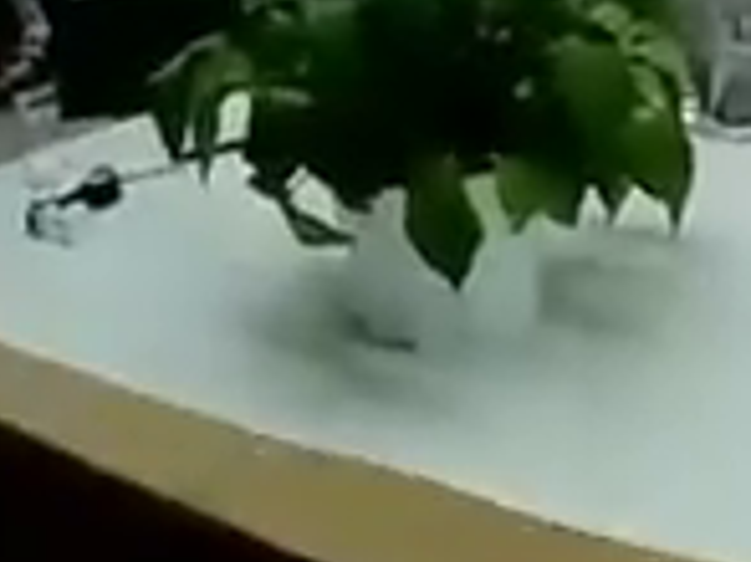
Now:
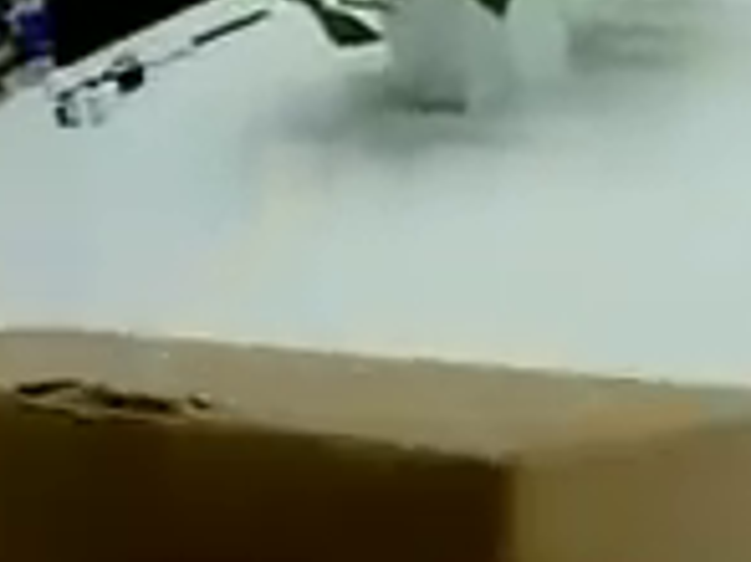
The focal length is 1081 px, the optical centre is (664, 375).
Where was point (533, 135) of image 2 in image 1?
[482, 407]
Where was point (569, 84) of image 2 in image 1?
[531, 343]
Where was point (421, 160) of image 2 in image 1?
[361, 415]
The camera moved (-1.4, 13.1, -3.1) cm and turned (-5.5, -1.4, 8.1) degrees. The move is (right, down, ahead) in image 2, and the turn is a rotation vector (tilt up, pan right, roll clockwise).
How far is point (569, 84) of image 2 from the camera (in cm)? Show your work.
In image 1: (531, 343)
Lens distortion: too large to triangulate
Estimated depth ≈ 78.3 cm
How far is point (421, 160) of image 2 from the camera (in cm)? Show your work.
In image 1: (361, 415)
Lens distortion: too large to triangulate
Estimated depth ≈ 70.4 cm
